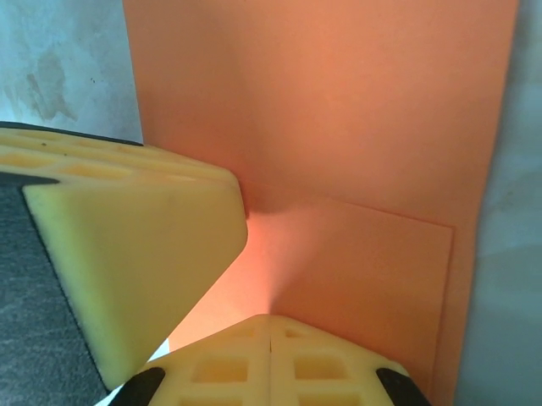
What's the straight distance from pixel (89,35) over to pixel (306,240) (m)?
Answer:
0.101m
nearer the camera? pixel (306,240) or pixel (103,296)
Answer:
pixel (103,296)
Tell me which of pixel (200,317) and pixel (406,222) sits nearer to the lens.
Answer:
pixel (406,222)
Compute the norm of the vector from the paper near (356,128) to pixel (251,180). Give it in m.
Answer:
0.030m
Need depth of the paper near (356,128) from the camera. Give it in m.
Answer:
0.063m
